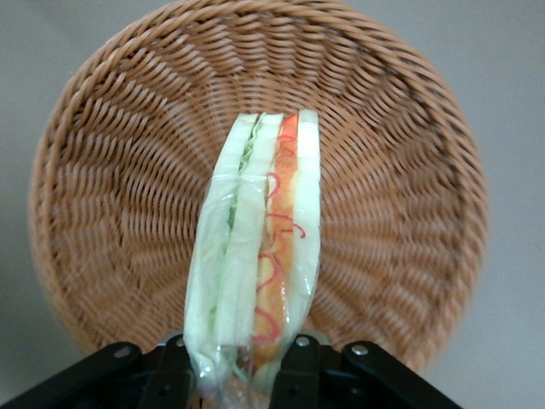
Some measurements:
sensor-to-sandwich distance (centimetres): 12.8
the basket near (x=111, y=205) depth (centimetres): 25.3
